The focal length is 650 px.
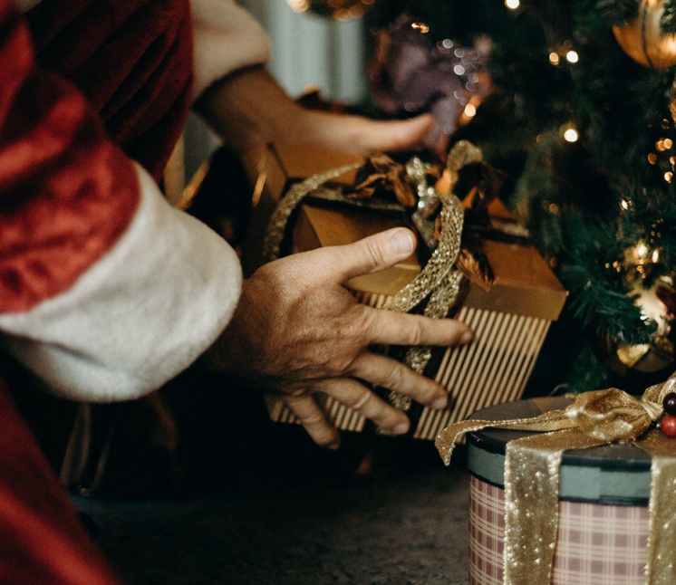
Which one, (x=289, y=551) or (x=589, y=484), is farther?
(x=289, y=551)

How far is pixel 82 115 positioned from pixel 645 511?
429 millimetres

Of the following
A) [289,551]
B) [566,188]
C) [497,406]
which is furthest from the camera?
[566,188]

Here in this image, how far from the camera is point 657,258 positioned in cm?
65

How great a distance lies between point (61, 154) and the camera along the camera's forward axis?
38 cm

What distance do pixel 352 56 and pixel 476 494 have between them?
1583 mm

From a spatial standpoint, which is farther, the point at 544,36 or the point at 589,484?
the point at 544,36

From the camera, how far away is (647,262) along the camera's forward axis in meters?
0.66

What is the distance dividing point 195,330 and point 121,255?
0.25 feet

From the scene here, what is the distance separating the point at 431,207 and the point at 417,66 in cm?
51

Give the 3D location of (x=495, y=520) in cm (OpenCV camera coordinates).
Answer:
(11, 16, 47)

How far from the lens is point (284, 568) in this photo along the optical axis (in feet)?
2.10

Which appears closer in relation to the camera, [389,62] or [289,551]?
[289,551]

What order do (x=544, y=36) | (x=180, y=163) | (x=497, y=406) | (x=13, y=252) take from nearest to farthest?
(x=13, y=252), (x=497, y=406), (x=544, y=36), (x=180, y=163)

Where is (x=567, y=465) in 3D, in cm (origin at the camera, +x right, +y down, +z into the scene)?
(15, 11, 43)

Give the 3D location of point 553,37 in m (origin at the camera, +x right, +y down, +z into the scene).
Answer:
(0.29, -0.35, 0.89)

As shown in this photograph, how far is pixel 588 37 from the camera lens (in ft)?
2.72

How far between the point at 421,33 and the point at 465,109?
6.4 inches

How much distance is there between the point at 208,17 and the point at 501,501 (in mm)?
732

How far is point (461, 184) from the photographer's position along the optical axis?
2.27 ft

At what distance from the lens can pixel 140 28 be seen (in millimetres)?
601

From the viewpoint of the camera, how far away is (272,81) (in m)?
0.97

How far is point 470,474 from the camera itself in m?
0.51
